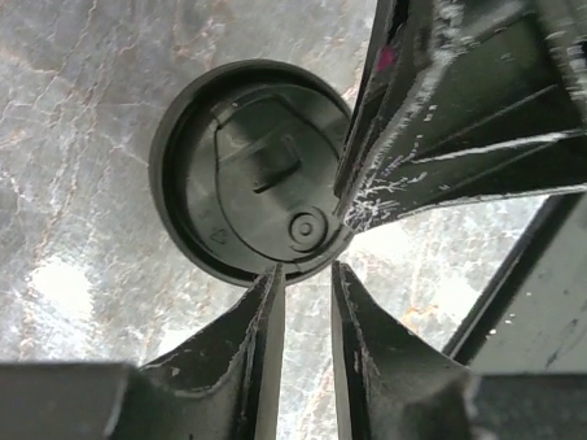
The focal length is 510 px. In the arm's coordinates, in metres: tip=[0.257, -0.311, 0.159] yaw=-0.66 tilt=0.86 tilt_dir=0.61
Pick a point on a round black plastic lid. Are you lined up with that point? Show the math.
Round black plastic lid: at (248, 142)
Going straight down, the gripper lands at: (273, 256)
Offset right in the image ~ -0.008 m
Offset up in the image ~ 0.040 m
Image right, in the arm's axes = (cos(yaw), sin(yaw)) = (cos(-0.66), sin(-0.66)) = (0.790, -0.613)
Image up, in the arm's axes = (-sin(yaw), cos(yaw)) = (0.613, 0.790)
Move = offset right * image right + offset up * image up = -0.008 * (0.790, -0.613) + 0.040 * (0.613, 0.790) = (0.018, 0.037) m
Goal = tip + move = (0.257, -0.311) + (0.018, 0.037) = (0.275, -0.274) m
Length of the move = sqrt(0.018**2 + 0.037**2) = 0.041 m
Lined up (within 0.02 m)? 0.041 >= 0.02, so no
